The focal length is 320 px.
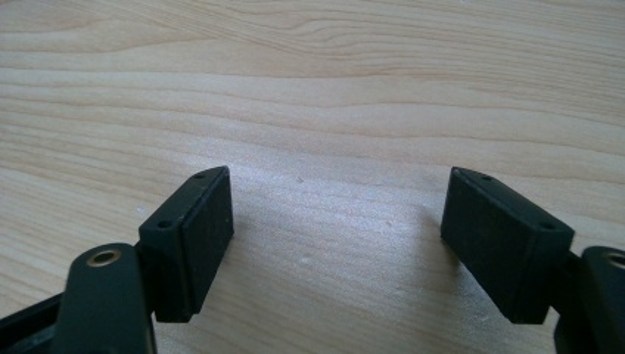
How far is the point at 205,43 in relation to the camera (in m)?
0.147

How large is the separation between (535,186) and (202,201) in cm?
11.2

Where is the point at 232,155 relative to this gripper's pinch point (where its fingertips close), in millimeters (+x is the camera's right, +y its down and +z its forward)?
(-38, -14, 6)

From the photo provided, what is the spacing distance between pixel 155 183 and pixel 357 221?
0.236ft

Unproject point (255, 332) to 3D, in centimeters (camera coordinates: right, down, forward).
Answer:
(-1.6, 4.5, 9.2)

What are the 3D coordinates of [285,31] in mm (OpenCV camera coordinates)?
(-13, -68, 151)

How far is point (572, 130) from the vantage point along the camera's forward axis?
12.4 cm

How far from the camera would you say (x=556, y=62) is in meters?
0.141

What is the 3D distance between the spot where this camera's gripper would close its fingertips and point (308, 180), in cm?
1.1

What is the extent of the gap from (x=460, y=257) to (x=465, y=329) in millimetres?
24

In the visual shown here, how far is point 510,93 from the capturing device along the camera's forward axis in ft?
0.435

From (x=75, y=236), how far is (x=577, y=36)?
0.734ft

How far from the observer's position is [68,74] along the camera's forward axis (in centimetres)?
13.8

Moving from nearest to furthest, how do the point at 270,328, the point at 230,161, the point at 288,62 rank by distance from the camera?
the point at 270,328, the point at 230,161, the point at 288,62

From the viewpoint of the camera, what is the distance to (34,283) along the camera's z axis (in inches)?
3.84

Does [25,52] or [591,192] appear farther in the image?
[25,52]

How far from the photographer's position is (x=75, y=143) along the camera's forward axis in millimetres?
121

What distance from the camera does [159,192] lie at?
0.366ft

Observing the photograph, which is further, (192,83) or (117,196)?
(192,83)

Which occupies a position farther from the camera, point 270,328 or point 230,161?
point 230,161

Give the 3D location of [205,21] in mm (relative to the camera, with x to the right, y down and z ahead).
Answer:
(-51, -75, 154)

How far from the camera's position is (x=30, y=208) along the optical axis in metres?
0.109

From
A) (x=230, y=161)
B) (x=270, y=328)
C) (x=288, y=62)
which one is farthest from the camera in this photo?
(x=288, y=62)

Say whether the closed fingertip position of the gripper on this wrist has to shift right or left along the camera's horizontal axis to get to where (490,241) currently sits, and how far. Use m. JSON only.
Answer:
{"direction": "right", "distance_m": 0.032}

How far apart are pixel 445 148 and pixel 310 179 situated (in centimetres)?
5.3

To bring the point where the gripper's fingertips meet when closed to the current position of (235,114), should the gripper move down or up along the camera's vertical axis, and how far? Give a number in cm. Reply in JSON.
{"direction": "up", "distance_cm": 3.1}

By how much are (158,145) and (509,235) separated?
0.380ft
